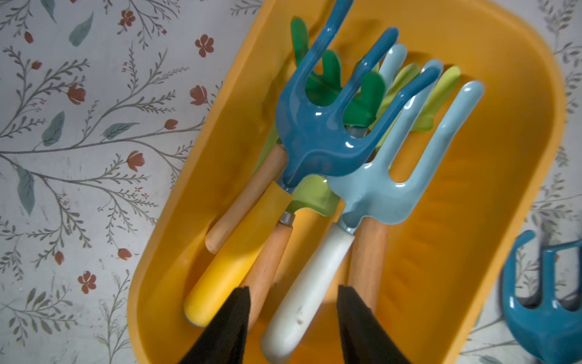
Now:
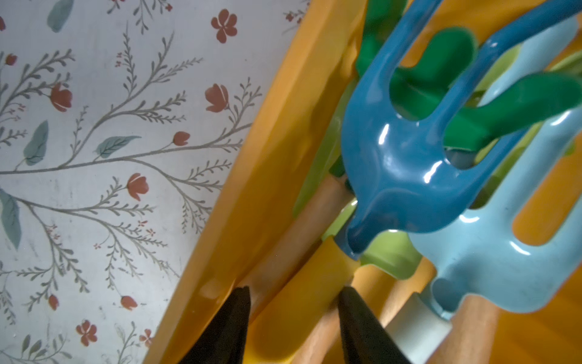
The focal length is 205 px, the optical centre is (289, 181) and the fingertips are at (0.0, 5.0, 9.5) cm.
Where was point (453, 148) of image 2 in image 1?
[353, 125]
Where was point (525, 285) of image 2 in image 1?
[397, 208]
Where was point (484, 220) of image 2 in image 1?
[373, 170]
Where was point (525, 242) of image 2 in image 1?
[396, 181]
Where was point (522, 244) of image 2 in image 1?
[394, 183]
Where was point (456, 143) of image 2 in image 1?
[354, 121]
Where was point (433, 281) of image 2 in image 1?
[343, 211]
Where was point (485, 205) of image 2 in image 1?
[372, 160]
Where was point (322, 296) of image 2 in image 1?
[271, 218]
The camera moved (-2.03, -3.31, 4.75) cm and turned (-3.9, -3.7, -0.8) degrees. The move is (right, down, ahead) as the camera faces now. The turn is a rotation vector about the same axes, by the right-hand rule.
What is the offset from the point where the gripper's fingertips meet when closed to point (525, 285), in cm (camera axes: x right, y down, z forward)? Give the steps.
Same point in image 1: (397, 208)
Lens distortion: small
With the camera's turn undone = (397, 208) rotated by (3.9, 3.7, 0.8) degrees = (413, 196)
Shift in x = 413 − 525 = -112 px
Pixels from centre = 413 − 289 = 124 px
Depth = (focal length × move right − pixels from centre × move ahead) / shift = (205 × (-2.03) − 124 × 4.75) / (-112) = (-416.15 − 589) / (-112) = -1005.15 / (-112) = 9.0 cm
Right of the camera ≈ 10.4 cm
Down from the camera ≈ 4.3 cm
From the fingertips = (right, down, depth) − fingertips = (10.4, 4.3, 9.0) − (0.0, 5.0, 9.5) = (10.4, -0.7, -0.5) cm
Between the fingers? no
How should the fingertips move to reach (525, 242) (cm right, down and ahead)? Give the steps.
Same point in image 1: (396, 181)
Lens distortion: small
With the camera's turn undone = (396, 181) rotated by (3.9, 3.7, 0.8) degrees = (414, 168)
Shift in x = 414 − 525 = -111 px
Pixels from centre = 414 − 289 = 125 px
Depth = (focal length × move right − pixels from centre × move ahead) / shift = (205 × (-2.03) − 125 × 4.75) / (-111) = (-416.15 − 593.75) / (-111) = -1009.9 / (-111) = 9.1 cm
Right of the camera = (x − centre x) × depth / focal length = (525 − 289) × 9.1 / 205 = 10.5 cm
Down from the camera = (y − centre y) × depth / focal length = (242 − 181) × 9.1 / 205 = 2.7 cm
From the fingertips = (right, down, depth) − fingertips = (10.5, 2.7, 9.1) − (0.0, 5.0, 9.5) = (10.5, -2.3, -0.4) cm
Between the fingers? no
